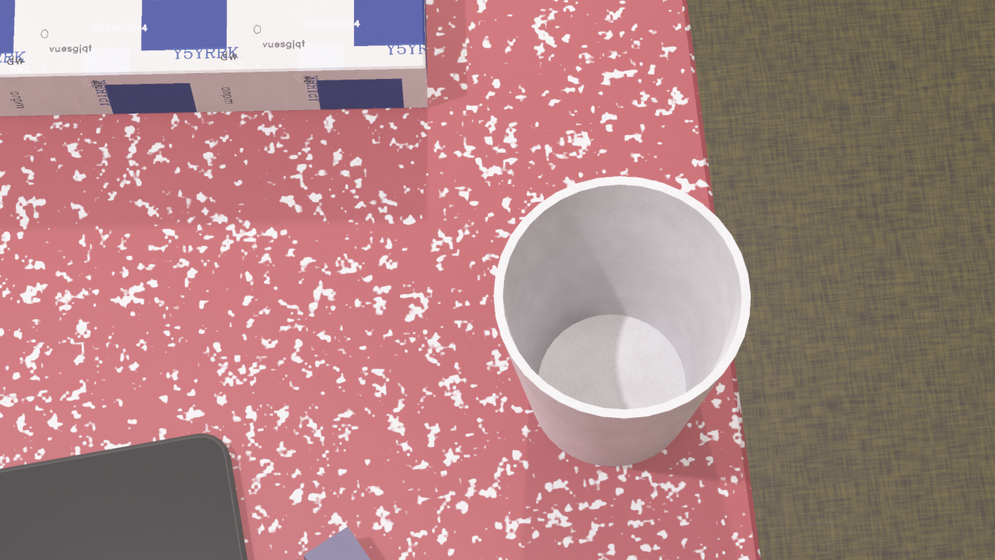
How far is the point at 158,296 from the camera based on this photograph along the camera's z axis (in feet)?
3.556

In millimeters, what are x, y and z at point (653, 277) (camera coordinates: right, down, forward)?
(56, -1, 1044)

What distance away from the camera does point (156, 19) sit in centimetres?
108.1

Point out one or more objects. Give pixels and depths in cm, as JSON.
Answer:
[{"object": "cup", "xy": [620, 314], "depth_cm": 107.7}]

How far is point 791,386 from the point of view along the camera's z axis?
2045 mm

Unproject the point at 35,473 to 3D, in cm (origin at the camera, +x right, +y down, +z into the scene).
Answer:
(-16.6, 7.0, 105.2)

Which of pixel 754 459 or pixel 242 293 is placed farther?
pixel 754 459

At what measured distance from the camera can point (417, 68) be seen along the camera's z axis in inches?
42.32

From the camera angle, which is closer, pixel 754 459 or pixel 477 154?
pixel 477 154

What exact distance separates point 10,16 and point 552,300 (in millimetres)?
228

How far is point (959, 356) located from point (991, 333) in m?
0.029

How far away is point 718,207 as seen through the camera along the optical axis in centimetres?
209.0

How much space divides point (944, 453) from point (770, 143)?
25.9 centimetres

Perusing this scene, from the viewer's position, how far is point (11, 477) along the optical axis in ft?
3.451

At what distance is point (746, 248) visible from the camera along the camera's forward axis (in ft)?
6.823

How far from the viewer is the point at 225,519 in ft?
3.433

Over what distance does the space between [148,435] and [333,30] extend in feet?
0.536

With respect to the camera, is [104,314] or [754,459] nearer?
[104,314]
